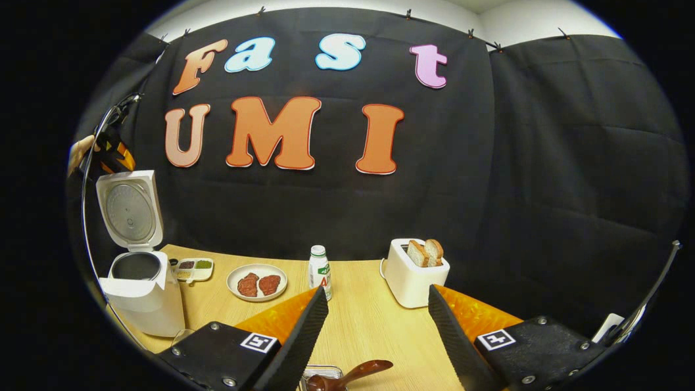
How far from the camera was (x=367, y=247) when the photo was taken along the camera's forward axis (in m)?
0.839

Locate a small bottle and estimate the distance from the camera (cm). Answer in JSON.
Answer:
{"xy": [319, 271], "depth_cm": 48.0}

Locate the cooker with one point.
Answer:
(143, 298)

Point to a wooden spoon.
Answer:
(346, 379)

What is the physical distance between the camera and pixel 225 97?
668 mm

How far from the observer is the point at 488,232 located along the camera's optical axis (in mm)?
800

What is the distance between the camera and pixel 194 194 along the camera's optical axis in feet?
2.462

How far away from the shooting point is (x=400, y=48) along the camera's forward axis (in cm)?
68.5

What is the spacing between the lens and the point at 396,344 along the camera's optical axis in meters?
0.337

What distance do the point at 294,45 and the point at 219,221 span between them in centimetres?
90.5

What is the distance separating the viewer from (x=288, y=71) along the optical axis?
67.4cm

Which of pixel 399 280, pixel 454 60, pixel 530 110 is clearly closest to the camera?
pixel 399 280

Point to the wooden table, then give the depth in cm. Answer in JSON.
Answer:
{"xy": [373, 323], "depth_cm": 41.8}

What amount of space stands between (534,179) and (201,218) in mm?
1431

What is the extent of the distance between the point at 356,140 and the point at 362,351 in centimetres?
73.8

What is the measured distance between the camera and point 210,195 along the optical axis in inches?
29.77

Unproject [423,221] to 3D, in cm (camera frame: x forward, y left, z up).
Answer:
(83.9, -31.8, -12.4)

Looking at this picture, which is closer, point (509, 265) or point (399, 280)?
point (399, 280)

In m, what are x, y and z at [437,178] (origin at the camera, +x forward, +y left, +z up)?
(0.808, -0.371, 0.081)

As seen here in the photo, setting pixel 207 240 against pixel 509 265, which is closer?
pixel 509 265

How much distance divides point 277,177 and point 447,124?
0.737m
